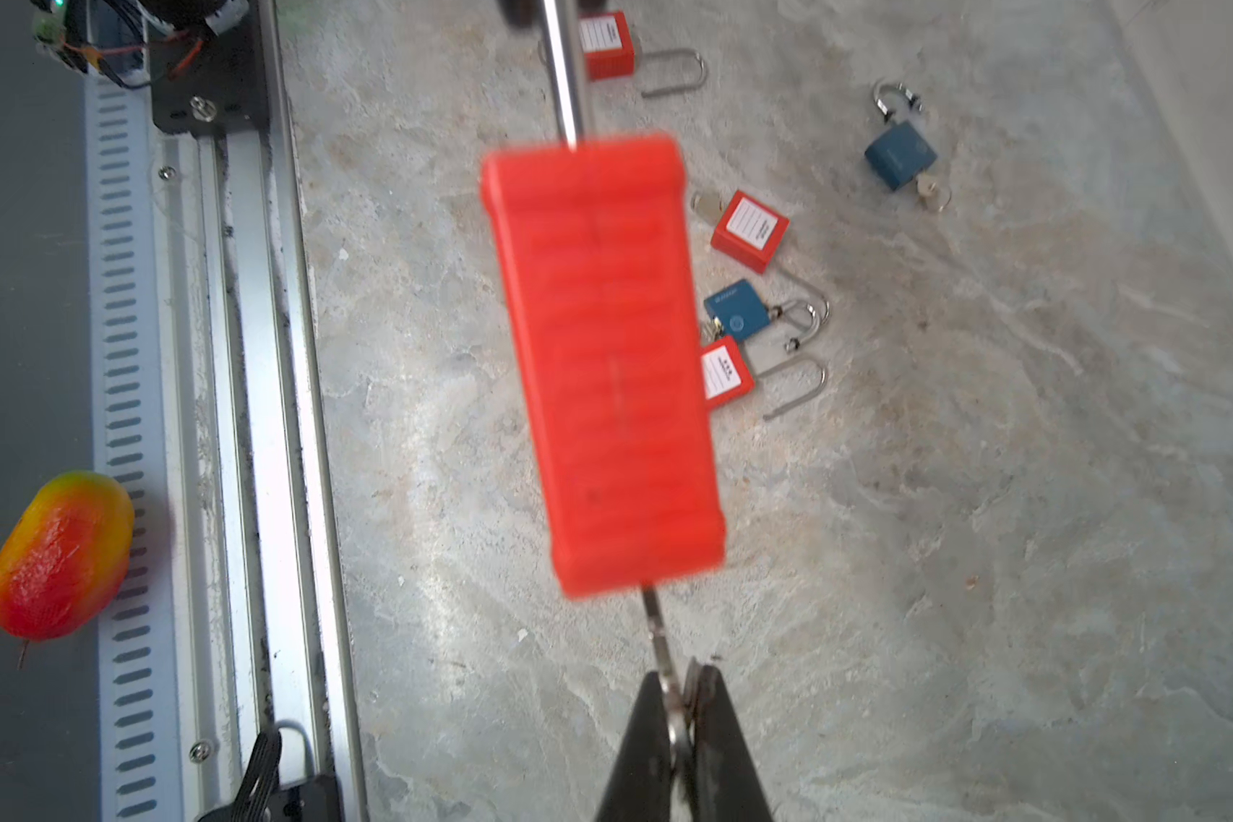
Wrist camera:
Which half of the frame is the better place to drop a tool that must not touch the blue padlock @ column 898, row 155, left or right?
left

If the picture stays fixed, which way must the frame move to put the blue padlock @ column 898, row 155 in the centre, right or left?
right

